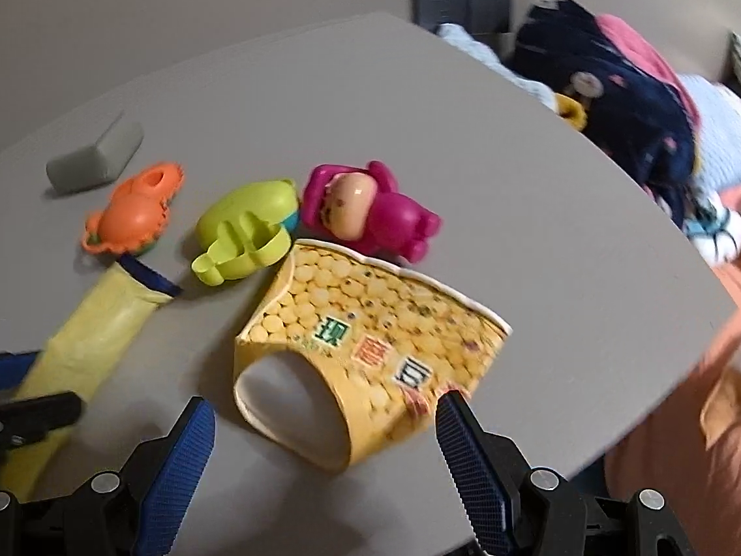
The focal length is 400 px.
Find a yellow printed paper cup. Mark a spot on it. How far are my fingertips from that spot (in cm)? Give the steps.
Where the fingertips would meet: at (326, 410), depth ≈ 12.9 cm
Yellow printed paper cup: at (350, 348), depth ≈ 15.3 cm
Ahead = object depth − fingertip depth = 15.3 − 12.9 = 2.4 cm
Right of the fingertips ≈ 0.9 cm
Down from the fingertips ≈ -1.8 cm
Distance = √(ahead² + right² + down²) = √(2.4² + 0.9² + (-1.8)²) = 3.1 cm
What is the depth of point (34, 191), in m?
0.280
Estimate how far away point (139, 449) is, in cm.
8.7
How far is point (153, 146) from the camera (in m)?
0.281
